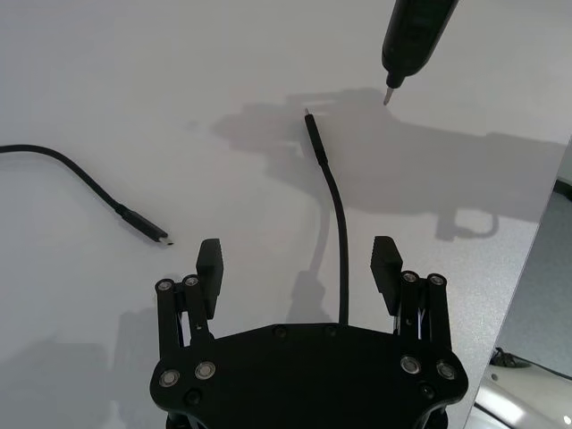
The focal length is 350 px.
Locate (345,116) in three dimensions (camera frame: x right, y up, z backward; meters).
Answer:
(0.044, 0.073, -0.257)

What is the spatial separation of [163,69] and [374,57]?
0.165 meters

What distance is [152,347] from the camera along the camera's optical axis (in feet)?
0.617

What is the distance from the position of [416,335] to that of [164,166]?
0.584 ft

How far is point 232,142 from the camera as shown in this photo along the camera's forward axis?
242 millimetres

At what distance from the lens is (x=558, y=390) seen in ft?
2.604

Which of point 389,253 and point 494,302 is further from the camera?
point 494,302

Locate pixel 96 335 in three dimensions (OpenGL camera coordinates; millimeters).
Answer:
(-102, -65, -188)

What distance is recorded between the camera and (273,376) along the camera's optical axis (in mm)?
99

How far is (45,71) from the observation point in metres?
0.248

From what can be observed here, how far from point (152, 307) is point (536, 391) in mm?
910

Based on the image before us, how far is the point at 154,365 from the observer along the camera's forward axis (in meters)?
0.184

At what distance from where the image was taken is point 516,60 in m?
0.285

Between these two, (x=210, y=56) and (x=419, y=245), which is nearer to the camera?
(x=419, y=245)

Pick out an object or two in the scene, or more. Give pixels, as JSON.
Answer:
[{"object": "cable", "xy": [340, 223]}]

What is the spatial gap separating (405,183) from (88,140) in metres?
0.213

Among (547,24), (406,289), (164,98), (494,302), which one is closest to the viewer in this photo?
(406,289)

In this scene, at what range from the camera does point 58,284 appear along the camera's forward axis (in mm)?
197
